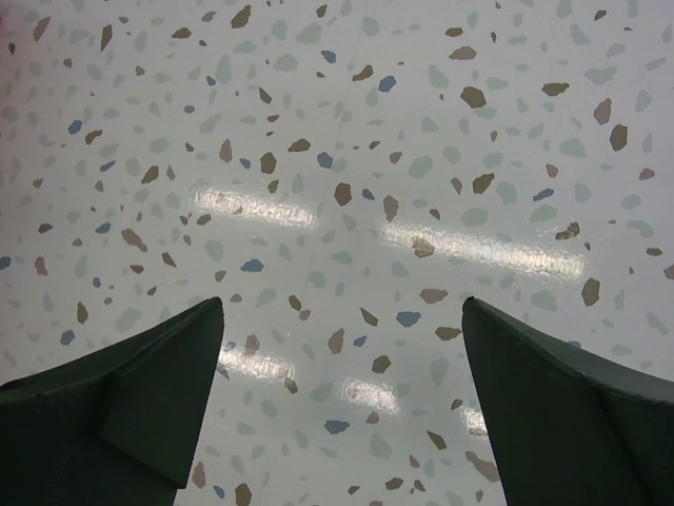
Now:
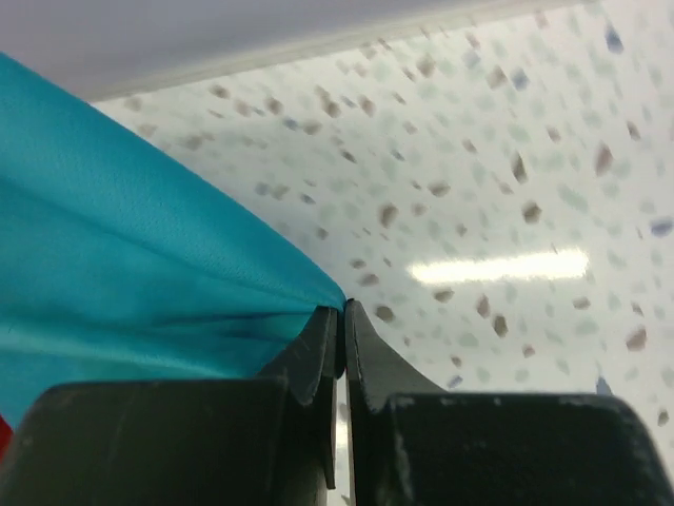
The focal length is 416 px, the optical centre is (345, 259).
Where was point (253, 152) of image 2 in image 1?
out of view
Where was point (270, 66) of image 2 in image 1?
out of view
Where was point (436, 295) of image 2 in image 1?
[546, 88]
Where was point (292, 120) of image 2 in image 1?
out of view
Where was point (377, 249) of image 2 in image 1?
[483, 19]
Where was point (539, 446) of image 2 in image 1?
on the gripper
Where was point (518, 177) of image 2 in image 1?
out of view
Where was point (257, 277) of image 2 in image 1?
out of view
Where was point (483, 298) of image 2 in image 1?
[606, 102]
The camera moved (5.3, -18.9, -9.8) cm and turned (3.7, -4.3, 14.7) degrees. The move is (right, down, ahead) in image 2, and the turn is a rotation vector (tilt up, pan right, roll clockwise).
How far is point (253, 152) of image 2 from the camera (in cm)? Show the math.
Same point in image 1: out of view, so can't triangulate
Depth ≈ 48.5 cm
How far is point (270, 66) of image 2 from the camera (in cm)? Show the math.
Same point in image 1: out of view, so can't triangulate
Depth ≈ 48.9 cm
